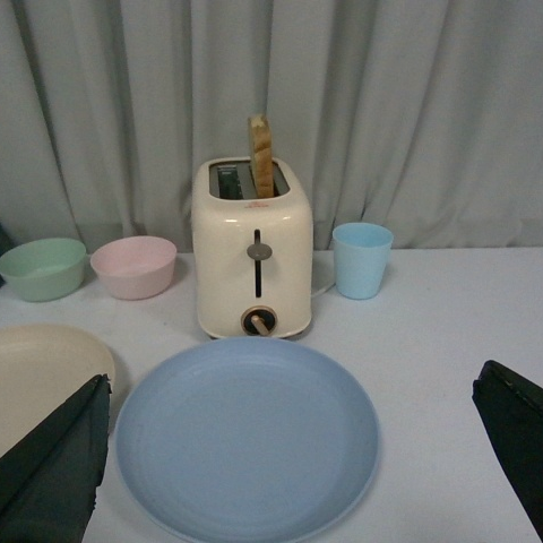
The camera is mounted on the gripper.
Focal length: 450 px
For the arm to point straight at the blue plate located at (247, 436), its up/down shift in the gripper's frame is 0.261m down.
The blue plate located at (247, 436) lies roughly 0.332m from the fingertips.
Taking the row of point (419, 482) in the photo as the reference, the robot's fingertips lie above it.
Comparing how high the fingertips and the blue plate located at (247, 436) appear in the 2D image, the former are higher.
